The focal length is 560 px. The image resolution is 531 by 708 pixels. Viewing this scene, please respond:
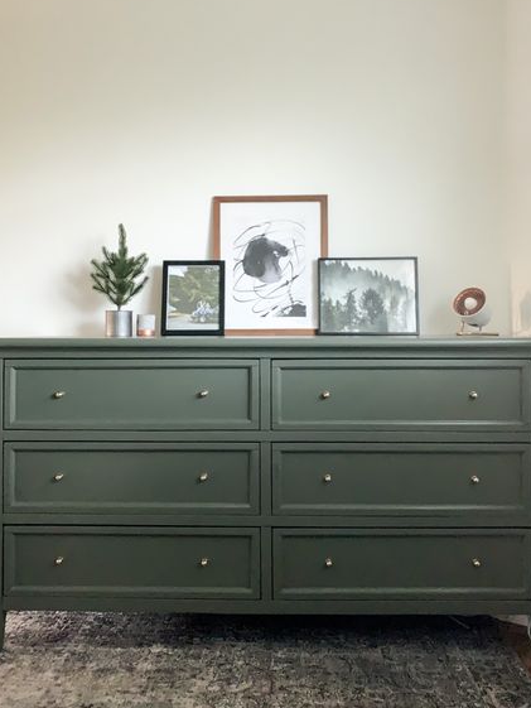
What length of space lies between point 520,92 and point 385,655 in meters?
2.18

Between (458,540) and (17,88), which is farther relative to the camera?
(17,88)

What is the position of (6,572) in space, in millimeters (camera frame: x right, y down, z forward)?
(-871, 735, 1903)

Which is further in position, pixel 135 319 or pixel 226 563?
pixel 135 319

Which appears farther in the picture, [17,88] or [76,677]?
[17,88]

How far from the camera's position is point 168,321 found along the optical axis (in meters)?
2.38

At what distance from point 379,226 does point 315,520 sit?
128 centimetres

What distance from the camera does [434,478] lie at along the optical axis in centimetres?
186

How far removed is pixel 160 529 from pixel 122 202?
4.60 ft

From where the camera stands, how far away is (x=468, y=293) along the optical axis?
2186 millimetres

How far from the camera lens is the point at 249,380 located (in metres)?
1.88

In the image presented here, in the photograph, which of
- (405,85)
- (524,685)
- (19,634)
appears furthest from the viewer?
(405,85)

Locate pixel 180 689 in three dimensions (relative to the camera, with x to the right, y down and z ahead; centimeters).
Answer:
(-25, 100, 168)

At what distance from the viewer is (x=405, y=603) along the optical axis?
1841 millimetres

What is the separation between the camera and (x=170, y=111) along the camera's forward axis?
2.46 metres

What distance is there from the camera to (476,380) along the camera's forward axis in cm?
186

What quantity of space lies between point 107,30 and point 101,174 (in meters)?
0.62

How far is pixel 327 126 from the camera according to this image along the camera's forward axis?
244 cm

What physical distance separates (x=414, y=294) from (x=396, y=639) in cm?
132

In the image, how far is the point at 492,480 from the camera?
1.85m

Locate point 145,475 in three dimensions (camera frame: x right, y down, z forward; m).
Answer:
(-0.40, 0.41, 1.89)

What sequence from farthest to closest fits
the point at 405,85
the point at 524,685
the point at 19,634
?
the point at 405,85, the point at 19,634, the point at 524,685

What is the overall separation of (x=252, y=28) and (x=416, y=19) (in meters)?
0.70
